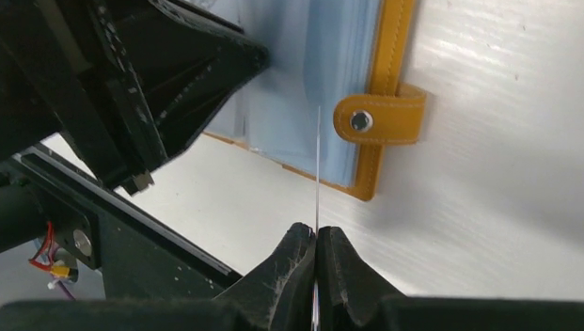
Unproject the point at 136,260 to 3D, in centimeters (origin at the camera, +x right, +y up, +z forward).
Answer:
(-13.8, -8.5, 37.1)

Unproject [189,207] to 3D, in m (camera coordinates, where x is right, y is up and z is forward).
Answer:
(-0.075, -0.031, 0.306)

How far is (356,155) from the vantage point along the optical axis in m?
0.198

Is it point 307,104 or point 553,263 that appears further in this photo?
point 307,104

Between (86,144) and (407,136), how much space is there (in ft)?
0.405

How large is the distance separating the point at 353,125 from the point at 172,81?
74mm

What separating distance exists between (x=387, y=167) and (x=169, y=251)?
0.212 meters

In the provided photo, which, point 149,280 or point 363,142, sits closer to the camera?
point 363,142

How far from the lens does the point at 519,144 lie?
0.160 metres

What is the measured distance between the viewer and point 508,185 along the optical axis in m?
0.167

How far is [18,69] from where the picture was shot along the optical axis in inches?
4.74

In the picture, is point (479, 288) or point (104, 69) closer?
point (104, 69)

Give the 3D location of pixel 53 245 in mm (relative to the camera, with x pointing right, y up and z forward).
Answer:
(-257, -87, 452)

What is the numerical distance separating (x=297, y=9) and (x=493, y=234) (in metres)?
0.137

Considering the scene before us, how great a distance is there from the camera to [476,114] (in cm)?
16.6

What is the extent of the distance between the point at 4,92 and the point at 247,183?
0.152 metres

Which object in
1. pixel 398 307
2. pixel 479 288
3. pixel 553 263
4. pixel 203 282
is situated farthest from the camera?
pixel 203 282

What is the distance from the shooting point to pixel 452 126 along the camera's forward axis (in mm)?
174

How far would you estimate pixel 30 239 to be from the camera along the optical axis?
1.423ft

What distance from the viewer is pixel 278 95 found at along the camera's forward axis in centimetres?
21.1

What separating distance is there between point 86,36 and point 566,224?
0.187 meters

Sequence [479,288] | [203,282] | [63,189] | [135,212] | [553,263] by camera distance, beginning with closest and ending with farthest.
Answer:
1. [553,263]
2. [479,288]
3. [203,282]
4. [135,212]
5. [63,189]

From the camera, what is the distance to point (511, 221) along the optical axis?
0.171m
